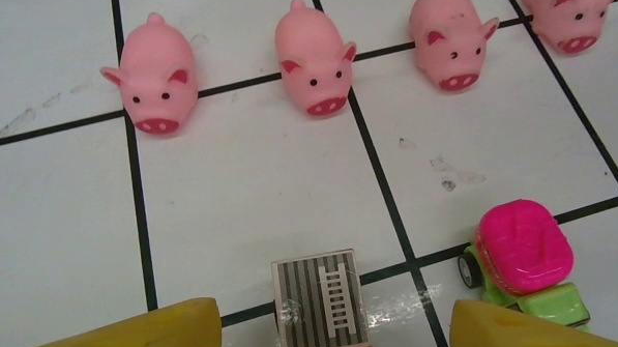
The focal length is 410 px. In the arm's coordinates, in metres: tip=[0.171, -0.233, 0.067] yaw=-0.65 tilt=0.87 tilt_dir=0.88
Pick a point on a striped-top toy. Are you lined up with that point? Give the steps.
Striped-top toy: pixel (319, 306)
Spot straight below the gripper: (329, 324)
Offset right in the image ≈ -0.004 m
Offset up in the image ≈ 0.005 m
Image right, in the arm's axes = (cos(yaw), sin(yaw)) = (cos(-0.65), sin(-0.65)) = (0.796, -0.605)
Image up, in the arm's axes = (-sin(yaw), cos(yaw)) = (0.605, 0.796)
Move = offset right * image right + offset up * image up = -0.004 * (0.796, -0.605) + 0.005 * (0.605, 0.796) = (0.000, 0.006) m
Goal = tip + move = (0.171, -0.233) + (0.000, 0.006) = (0.171, -0.227) m
Distance to move = sqrt(0.000^2 + 0.006^2) = 0.006 m
Lined up (within 0.02 m)? 0.006 < 0.02, so yes
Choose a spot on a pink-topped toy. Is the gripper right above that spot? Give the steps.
Pink-topped toy: pixel (523, 253)
Spot straight below the gripper: (329, 324)
Offset right in the image ≈ 0.061 m
Offset up in the image ≈ 0.021 m
Image right, in the arm's axes = (cos(yaw), sin(yaw)) = (cos(-0.65), sin(-0.65)) = (0.796, -0.605)
Image up, in the arm's axes = (-sin(yaw), cos(yaw)) = (0.605, 0.796)
Move = offset right * image right + offset up * image up = 0.061 * (0.796, -0.605) + 0.021 * (0.605, 0.796) = (0.061, -0.020) m
Goal = tip + move = (0.171, -0.233) + (0.061, -0.020) = (0.232, -0.253) m
Distance to move = sqrt(0.061^2 + (-0.020)^2) = 0.064 m
Lined up (within 0.02 m)? 0.064 >= 0.02, so no
